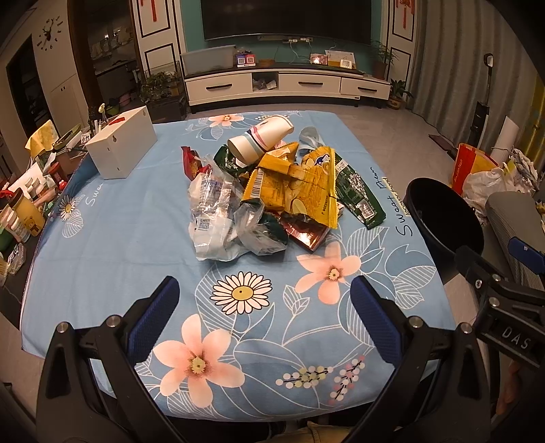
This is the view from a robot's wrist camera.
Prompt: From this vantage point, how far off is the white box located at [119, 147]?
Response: ~15.0 inches

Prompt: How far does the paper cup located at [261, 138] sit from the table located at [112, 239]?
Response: ~12.2 inches

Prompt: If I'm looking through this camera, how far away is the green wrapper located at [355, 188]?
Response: ~12.4 inches

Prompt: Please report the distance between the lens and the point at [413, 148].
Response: ~50.7 inches

